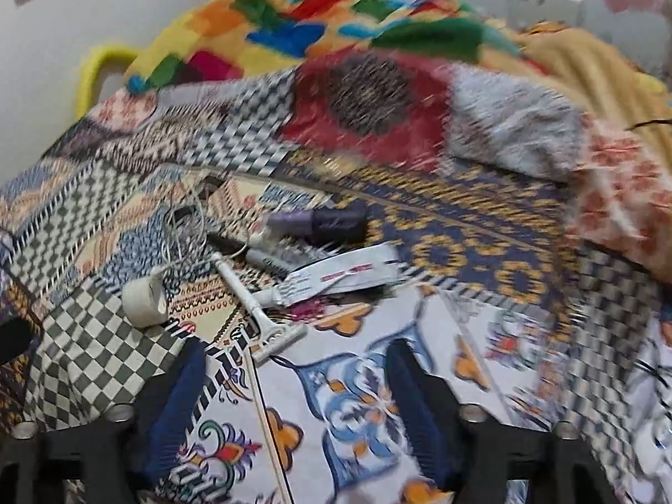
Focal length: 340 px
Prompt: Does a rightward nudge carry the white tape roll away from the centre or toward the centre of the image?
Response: toward the centre

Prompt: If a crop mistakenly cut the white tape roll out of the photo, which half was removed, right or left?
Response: left

